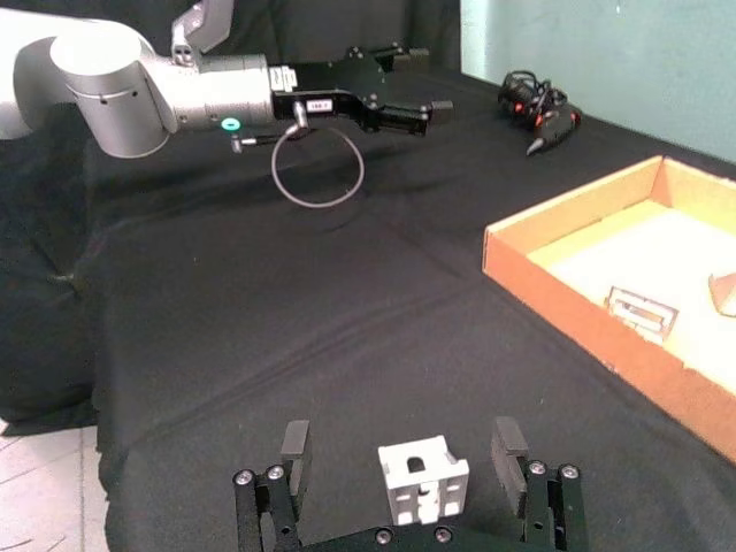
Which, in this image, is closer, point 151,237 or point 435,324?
point 435,324

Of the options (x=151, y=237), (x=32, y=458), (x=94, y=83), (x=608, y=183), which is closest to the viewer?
(x=94, y=83)

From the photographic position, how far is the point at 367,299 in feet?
1.12

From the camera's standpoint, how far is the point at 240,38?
79.9cm

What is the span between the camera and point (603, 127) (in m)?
0.55

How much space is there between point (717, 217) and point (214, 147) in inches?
21.29

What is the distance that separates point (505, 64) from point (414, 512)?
1.07m

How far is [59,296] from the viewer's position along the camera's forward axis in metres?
0.90

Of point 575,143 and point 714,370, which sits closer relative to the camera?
point 714,370

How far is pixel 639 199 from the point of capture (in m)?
0.41

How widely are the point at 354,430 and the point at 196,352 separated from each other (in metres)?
0.13

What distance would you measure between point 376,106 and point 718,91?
2.087 ft

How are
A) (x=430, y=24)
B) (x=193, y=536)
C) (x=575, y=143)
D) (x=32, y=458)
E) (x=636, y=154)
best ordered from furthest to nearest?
(x=32, y=458) > (x=430, y=24) > (x=575, y=143) > (x=636, y=154) > (x=193, y=536)

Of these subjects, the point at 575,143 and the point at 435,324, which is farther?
the point at 575,143

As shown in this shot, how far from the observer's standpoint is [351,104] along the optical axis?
1.226ft

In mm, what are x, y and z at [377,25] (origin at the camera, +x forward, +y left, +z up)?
(857, -20, 479)

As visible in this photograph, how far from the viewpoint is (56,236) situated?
0.83 m

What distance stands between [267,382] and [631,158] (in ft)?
1.47

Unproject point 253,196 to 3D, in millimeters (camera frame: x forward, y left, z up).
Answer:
(475, 119, 85)

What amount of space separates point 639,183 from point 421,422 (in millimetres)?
304

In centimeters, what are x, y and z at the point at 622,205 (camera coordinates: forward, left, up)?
(40.1, -22.8, 6.4)

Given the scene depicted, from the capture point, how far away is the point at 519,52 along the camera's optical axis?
3.260ft

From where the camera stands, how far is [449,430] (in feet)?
0.83
